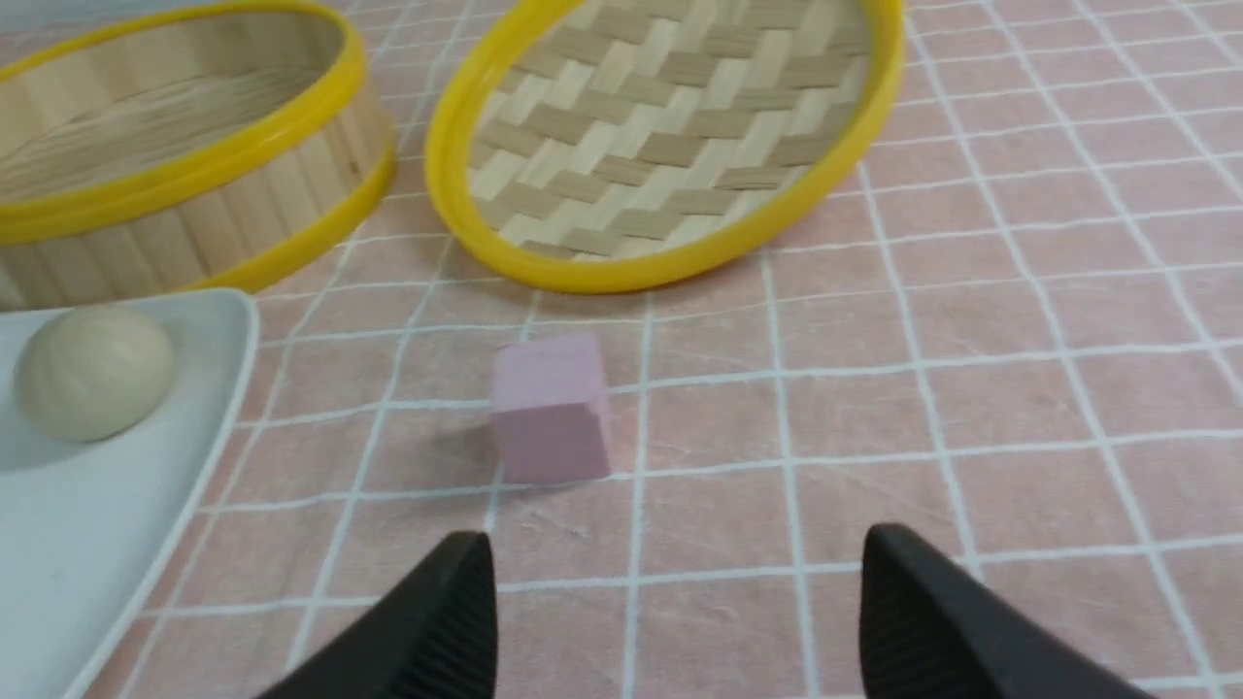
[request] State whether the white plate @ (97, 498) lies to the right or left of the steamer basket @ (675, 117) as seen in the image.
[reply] left
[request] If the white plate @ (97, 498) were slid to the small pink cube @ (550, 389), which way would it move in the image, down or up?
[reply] up
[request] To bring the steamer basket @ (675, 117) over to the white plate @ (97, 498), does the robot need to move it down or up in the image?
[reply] down
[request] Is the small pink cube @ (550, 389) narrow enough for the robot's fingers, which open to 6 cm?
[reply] yes
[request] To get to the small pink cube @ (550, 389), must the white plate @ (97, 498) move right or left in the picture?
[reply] right
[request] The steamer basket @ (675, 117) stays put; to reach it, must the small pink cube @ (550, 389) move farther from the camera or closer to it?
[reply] farther
